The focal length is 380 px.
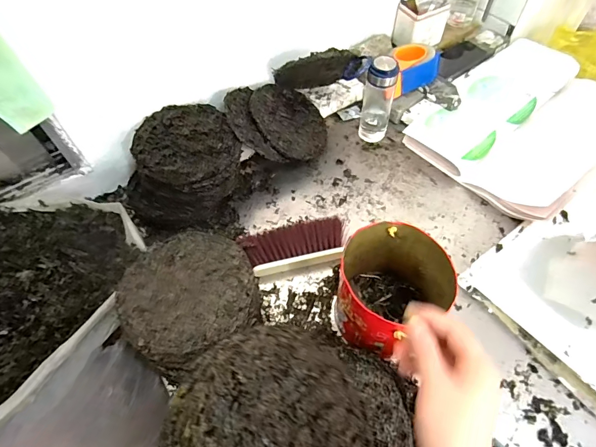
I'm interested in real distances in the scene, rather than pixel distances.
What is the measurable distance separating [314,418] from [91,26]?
73.2 centimetres

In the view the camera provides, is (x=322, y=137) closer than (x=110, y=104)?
No

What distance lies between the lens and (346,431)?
14.34 inches

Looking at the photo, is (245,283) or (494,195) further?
(494,195)

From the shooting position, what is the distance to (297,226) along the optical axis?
2.432 ft

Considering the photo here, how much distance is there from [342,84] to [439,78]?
244mm

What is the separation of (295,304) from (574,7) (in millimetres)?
1287

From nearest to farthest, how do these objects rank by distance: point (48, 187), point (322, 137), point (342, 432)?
point (342, 432)
point (48, 187)
point (322, 137)

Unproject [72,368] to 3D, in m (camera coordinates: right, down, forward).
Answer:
(-0.315, 0.202, 0.523)

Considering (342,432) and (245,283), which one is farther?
(245,283)

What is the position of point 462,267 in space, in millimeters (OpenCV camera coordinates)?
(326, 87, 742)

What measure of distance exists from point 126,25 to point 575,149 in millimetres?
996

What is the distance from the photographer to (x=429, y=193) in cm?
84.1

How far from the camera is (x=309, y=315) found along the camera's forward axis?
2.277 ft

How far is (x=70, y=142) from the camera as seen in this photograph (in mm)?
733

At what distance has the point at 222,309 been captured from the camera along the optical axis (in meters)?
0.537

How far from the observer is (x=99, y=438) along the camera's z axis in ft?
1.829

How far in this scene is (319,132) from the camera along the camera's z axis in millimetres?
901

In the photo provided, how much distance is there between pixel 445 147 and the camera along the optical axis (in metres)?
0.882

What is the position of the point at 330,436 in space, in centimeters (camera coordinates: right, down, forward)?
(3.1, 19.9, 35.0)

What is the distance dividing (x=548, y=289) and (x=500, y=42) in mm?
724

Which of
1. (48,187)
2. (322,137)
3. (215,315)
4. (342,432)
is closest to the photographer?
(342,432)

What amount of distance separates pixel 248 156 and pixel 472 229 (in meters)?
0.524
